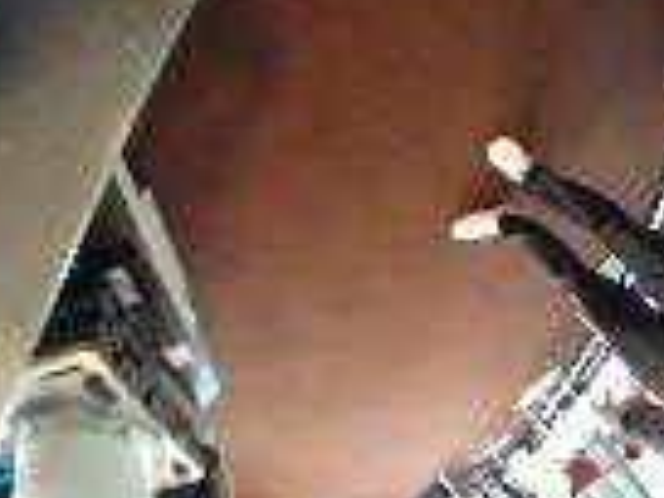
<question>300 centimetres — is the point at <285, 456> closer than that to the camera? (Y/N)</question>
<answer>Y</answer>
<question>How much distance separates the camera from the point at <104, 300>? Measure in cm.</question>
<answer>Approximately 22.4 centimetres.</answer>
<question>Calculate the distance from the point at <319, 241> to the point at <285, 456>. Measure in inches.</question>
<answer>Around 55.2 inches.</answer>
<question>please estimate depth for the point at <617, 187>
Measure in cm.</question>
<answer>Maybe 171.0 centimetres.</answer>
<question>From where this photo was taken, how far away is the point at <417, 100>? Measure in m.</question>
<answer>I'd estimate 0.967 metres.</answer>
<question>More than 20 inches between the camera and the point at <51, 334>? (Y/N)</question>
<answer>N</answer>
